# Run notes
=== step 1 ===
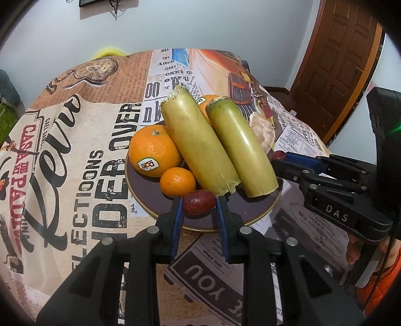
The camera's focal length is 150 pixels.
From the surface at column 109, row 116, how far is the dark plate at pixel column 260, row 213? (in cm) It comes to 27.7 centimetres.
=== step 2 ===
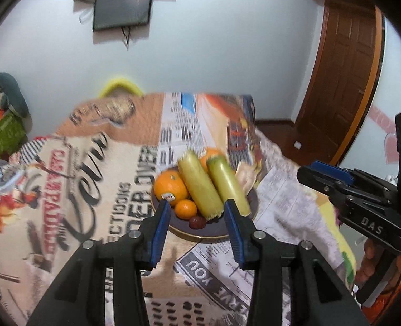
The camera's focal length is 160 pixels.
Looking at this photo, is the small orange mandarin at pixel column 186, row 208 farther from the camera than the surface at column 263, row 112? No.
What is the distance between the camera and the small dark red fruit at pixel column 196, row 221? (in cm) The small dark red fruit at pixel column 196, row 221 sits about 23.6 centimetres away.
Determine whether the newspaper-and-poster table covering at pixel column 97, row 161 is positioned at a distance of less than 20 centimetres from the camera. No.
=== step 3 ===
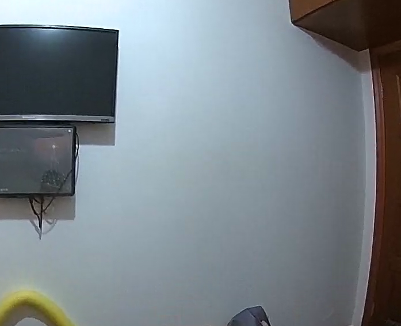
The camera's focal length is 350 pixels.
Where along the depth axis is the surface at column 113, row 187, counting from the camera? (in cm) The camera is 154.4 centimetres from the surface at column 113, row 187.
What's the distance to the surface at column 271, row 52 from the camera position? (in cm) 199.6 centimetres, roughly.
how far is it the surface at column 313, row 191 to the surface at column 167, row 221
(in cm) Somewhere around 94.4 centimetres.
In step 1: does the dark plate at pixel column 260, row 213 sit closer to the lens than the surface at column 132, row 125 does Yes.
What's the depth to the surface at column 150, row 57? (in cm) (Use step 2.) Maybe 98.2 centimetres.
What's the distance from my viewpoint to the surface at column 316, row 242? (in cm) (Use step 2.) Looks like 23.1 centimetres.
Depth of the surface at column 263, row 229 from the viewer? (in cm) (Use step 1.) I'd estimate 15.1 centimetres.
